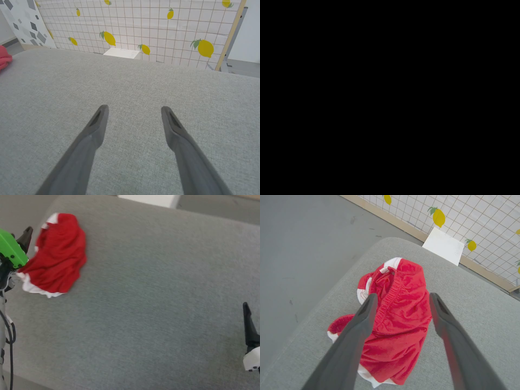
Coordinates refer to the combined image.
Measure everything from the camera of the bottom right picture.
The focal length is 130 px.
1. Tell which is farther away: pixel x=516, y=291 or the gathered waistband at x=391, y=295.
Probably pixel x=516, y=291.
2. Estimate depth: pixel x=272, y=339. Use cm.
The camera is 54.5 centimeters from pixel x=272, y=339.
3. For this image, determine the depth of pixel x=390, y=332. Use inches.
Around 8.4 inches.
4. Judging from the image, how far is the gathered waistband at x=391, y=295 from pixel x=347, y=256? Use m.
Estimated: 0.628 meters.
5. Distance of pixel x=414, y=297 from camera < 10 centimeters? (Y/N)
N.
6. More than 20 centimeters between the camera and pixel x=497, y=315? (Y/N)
Y.
